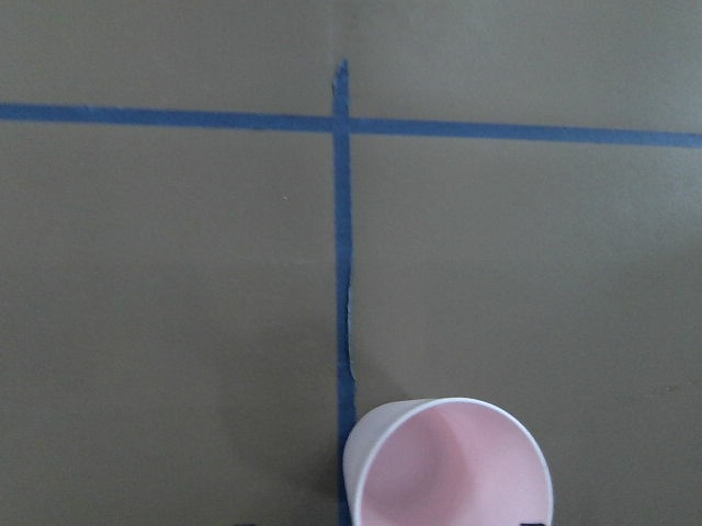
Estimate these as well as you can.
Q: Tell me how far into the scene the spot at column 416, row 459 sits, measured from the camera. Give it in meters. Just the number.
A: 0.272
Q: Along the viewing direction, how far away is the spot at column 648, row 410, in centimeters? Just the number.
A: 30.0
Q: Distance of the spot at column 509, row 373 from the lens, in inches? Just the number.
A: 11.3
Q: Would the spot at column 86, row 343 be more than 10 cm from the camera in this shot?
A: Yes
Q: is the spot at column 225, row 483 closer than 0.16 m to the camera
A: No
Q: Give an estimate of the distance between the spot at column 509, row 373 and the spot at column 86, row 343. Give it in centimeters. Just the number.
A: 22.3
